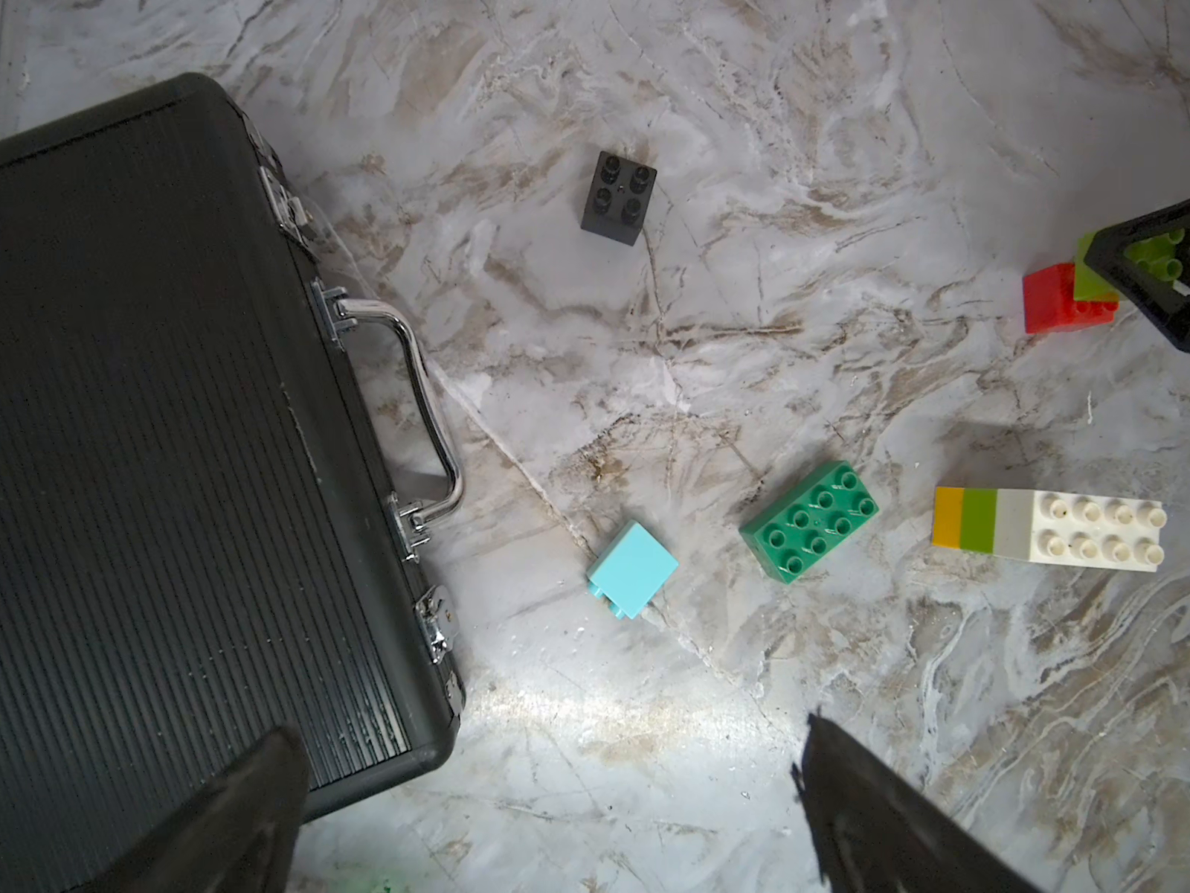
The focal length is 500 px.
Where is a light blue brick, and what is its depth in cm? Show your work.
Position in the image: (632, 568)
Edges: (607, 598), (656, 540)
Size in pixels = √((656 − 607)² + (598 − 540)²) = 76 px
Real size ≈ 3.9 cm
Depth = focal length × real size ÷ size in pixels = 500 × 3.9 ÷ 76 = 25.7 cm
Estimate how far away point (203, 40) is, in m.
0.27
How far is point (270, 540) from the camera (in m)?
0.21
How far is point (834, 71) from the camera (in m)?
0.29
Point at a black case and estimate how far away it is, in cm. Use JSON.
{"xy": [137, 574], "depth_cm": 20.7}
